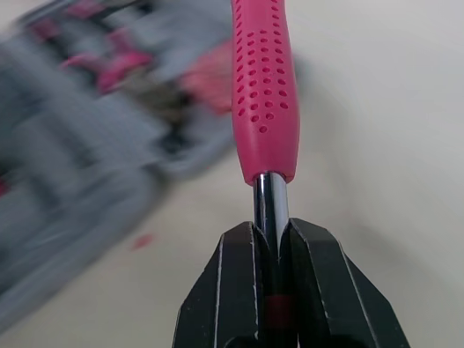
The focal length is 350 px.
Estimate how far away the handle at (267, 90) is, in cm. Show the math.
Physical size ≈ 2.0 cm
Edge pixels: (232, 93), (295, 88)
Size in the image = √((295 − 232)² + (93 − 88)²) = 63 px
Depth = focal length × physical size ÷ size in the image = 350 × 2.0 ÷ 63 = 11.1 cm
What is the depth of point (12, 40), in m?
0.257
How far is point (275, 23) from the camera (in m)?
0.123
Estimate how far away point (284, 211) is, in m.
0.095
